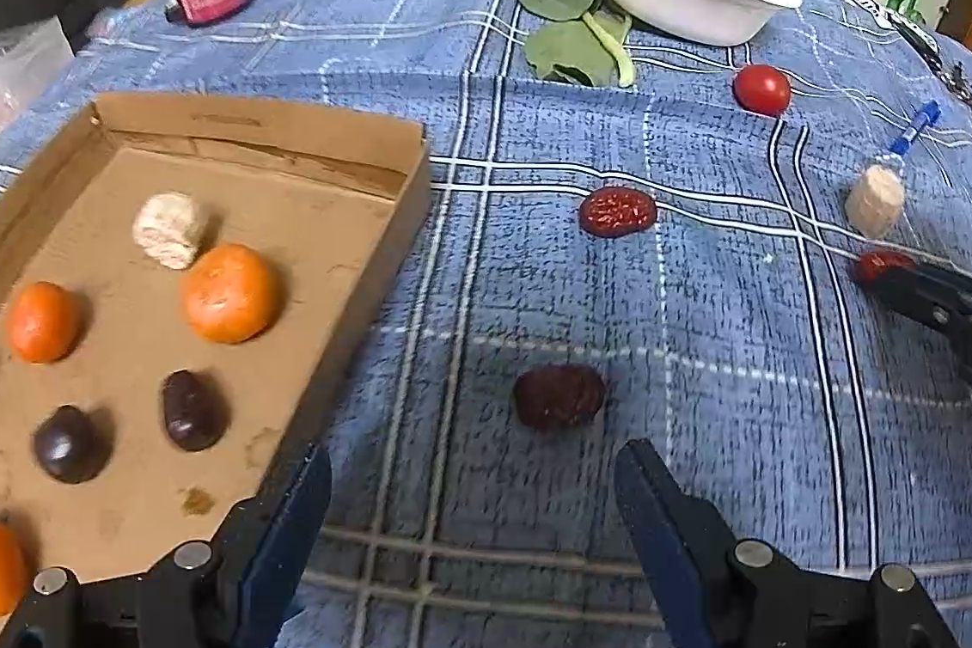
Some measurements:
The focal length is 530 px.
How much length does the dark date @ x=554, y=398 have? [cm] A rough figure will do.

3

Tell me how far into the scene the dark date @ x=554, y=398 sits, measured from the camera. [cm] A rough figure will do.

15

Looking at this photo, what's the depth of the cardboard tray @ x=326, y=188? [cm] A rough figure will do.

21

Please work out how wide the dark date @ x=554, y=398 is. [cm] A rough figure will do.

2

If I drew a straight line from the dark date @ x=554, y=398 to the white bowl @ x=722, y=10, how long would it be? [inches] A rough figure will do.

10

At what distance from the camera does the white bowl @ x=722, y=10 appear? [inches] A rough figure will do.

10

